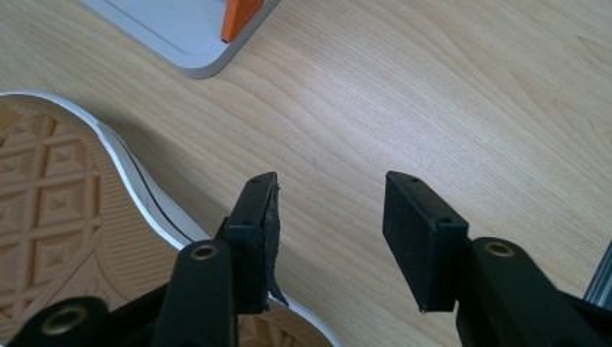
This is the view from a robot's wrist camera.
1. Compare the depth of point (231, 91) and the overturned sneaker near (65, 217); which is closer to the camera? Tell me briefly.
Closer: the overturned sneaker near (65, 217)
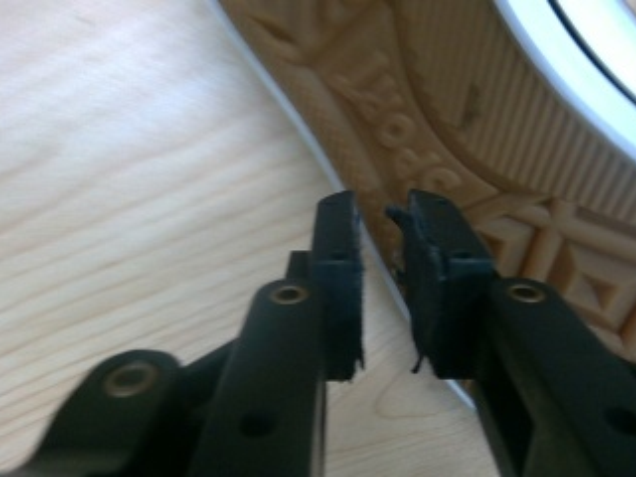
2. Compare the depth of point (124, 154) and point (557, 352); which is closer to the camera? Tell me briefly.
Closer: point (557, 352)
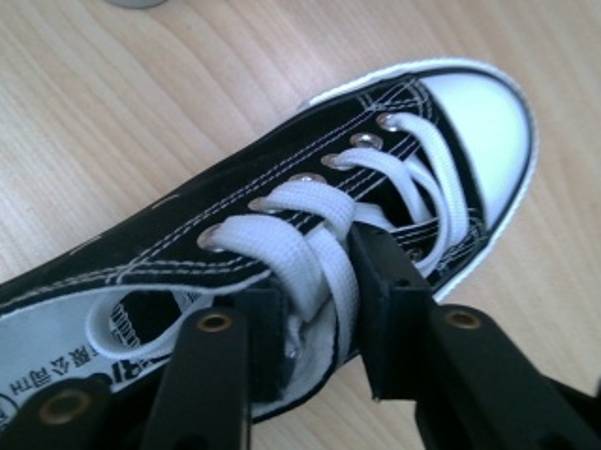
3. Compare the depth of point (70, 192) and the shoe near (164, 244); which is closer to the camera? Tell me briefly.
Closer: the shoe near (164, 244)
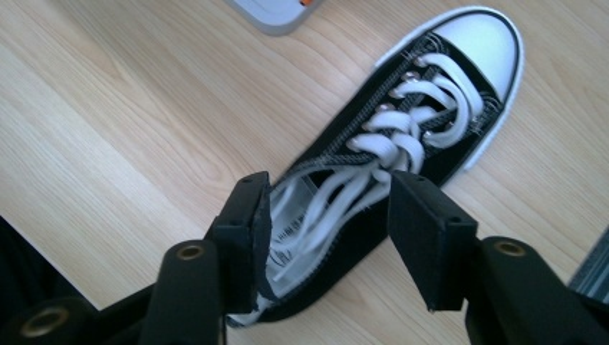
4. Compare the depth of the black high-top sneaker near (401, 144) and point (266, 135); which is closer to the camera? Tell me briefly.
Closer: the black high-top sneaker near (401, 144)
